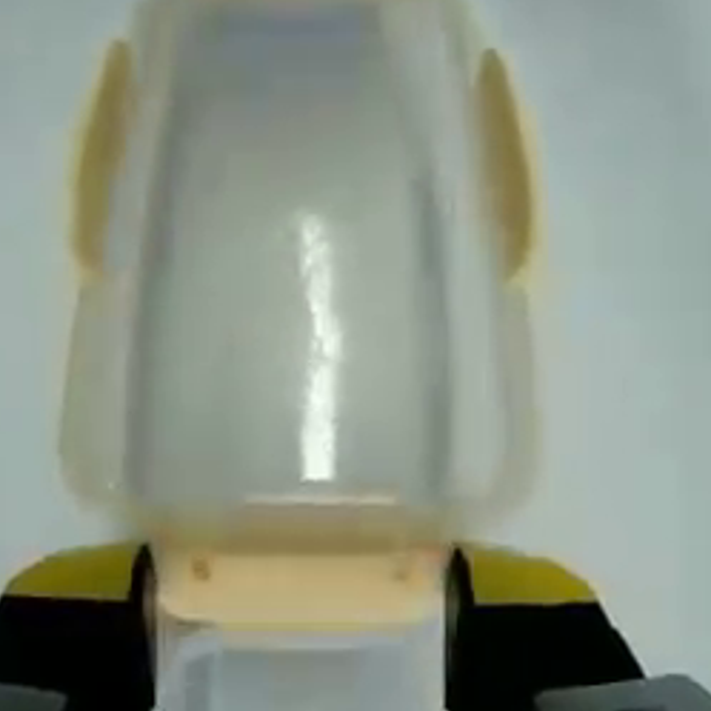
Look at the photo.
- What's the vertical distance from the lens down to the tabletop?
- 0.202 metres
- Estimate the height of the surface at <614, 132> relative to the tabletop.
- 0.000 metres
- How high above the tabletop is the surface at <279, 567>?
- 0.077 metres
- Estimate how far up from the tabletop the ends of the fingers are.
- 0.063 metres
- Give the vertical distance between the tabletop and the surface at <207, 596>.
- 0.074 metres
